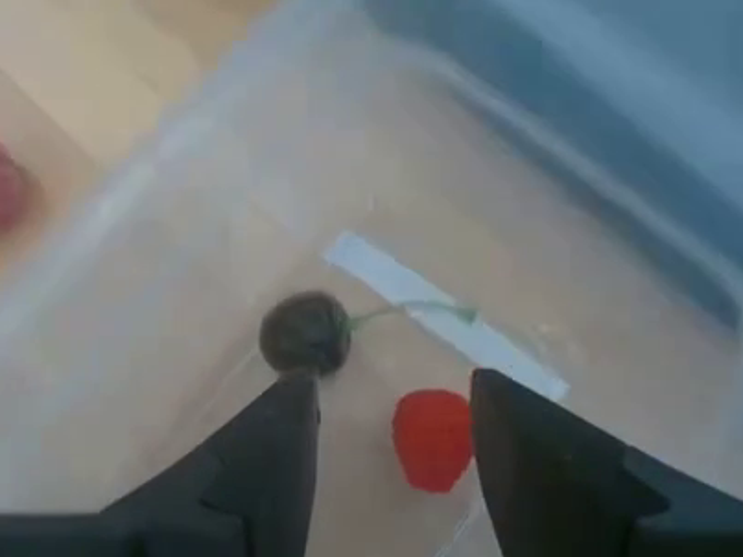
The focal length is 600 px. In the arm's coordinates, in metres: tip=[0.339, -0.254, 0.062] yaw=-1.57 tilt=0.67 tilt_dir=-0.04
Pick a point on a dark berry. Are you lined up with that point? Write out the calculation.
Dark berry: at (305, 332)
Going straight down, the gripper lands at: (363, 445)
Error right in the picture ≈ -0.017 m
Error up in the picture ≈ 0.030 m
Picture right, in the arm's axes = (cos(yaw), sin(yaw)) = (cos(-1.57), sin(-1.57)) = (0.001, -1.000)
Picture up, in the arm's axes = (-sin(yaw), cos(yaw)) = (1.000, 0.001)
Move = error right × picture right + error up × picture up = -0.017 × (0.001, -1.000) + 0.030 × (1.000, 0.001) = (0.030, 0.017) m
New position = tip + move = (0.339, -0.254) + (0.030, 0.017) = (0.369, -0.237) m
Distance to move = √(0.030² + 0.017²) = 0.034 m
Lined up (within 0.02 m)? 0.034 ≥ 0.02, so no
